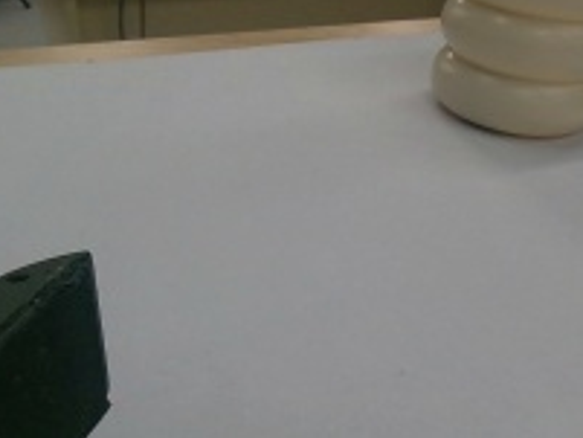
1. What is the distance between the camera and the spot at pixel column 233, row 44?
approx. 50.2 centimeters
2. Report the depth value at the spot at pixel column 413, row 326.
approx. 21.7 centimeters
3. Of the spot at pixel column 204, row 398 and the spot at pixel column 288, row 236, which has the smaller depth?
the spot at pixel column 204, row 398
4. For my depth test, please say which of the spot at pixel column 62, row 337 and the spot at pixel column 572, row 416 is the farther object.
the spot at pixel column 572, row 416
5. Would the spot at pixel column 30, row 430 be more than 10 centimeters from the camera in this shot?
no
